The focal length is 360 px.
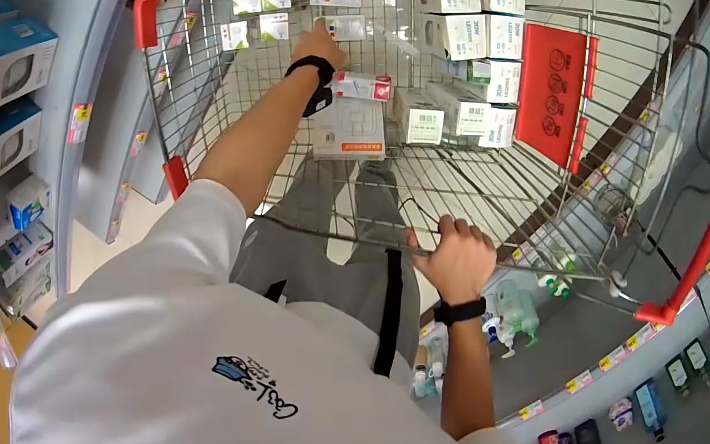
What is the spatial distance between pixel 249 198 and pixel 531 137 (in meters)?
0.505

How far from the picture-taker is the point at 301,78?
455 mm

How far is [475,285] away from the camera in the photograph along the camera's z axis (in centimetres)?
47.8

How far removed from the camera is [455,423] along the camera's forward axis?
0.432m

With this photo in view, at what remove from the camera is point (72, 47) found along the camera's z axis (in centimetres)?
37.2

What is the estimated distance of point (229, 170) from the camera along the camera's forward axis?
1.078 ft

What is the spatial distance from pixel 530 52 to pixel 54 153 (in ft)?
2.972

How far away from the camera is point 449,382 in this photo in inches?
18.04

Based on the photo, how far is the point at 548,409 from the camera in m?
0.851

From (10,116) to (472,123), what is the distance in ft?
2.751

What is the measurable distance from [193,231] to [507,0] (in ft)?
1.940

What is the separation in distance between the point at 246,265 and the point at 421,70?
537 millimetres

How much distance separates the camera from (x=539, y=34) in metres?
0.465

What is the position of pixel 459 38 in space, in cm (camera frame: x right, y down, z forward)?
(18.1, -30.1, 51.5)

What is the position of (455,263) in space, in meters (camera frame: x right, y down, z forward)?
(0.138, 0.057, 0.471)

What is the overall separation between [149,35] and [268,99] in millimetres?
226

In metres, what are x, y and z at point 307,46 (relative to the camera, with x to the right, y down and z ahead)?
(-0.073, -0.279, 0.510)

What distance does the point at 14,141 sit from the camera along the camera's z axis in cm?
40.1
